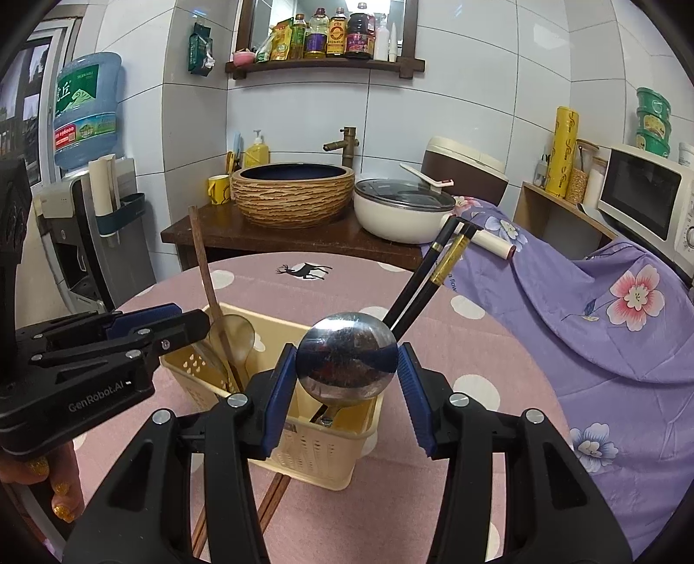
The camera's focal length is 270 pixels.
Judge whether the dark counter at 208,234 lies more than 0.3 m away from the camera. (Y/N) Y.
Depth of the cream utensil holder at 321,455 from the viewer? 14.5 cm.
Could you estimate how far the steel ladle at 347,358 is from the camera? 11.2 cm.
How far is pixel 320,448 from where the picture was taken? 13.6 cm.
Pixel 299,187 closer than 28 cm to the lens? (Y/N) N.
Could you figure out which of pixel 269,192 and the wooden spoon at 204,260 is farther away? Pixel 269,192.
